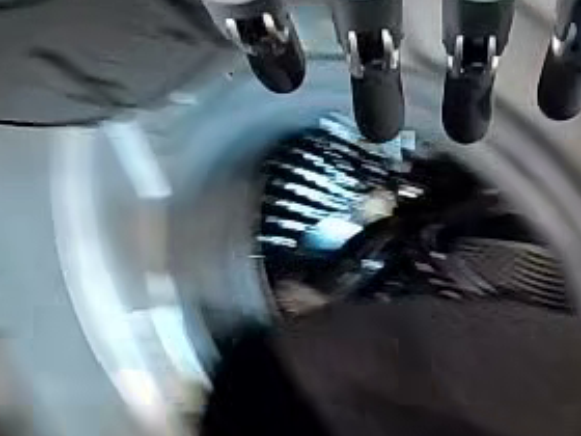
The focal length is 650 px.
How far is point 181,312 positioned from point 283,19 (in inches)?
14.79

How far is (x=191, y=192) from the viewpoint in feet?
1.533

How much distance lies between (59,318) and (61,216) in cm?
9.4

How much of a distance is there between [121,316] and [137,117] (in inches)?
6.27

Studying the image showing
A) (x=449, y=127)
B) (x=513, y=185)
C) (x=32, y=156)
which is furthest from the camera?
(x=32, y=156)

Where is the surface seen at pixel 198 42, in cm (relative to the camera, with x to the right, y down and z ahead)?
(-4.1, -8.5, 34.5)

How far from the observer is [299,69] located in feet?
0.594

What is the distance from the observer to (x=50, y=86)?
15.72 inches

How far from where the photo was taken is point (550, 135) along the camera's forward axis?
29.8 centimetres

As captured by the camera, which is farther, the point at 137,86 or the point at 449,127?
the point at 137,86

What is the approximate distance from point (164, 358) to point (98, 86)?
0.725 feet

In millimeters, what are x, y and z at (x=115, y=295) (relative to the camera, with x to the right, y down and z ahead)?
(-124, 59, 521)

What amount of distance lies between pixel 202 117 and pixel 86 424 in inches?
12.91

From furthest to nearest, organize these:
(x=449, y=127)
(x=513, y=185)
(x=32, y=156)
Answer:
1. (x=32, y=156)
2. (x=513, y=185)
3. (x=449, y=127)

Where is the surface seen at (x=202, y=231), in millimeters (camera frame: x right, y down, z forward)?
(-59, 10, 485)

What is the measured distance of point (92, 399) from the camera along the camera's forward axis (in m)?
0.586

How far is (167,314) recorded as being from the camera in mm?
514

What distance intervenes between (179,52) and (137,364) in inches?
10.58

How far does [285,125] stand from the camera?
0.402 m

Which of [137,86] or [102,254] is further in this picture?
[102,254]

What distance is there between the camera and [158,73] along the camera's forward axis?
14.65 inches

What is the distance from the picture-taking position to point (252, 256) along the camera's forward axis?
47.9cm
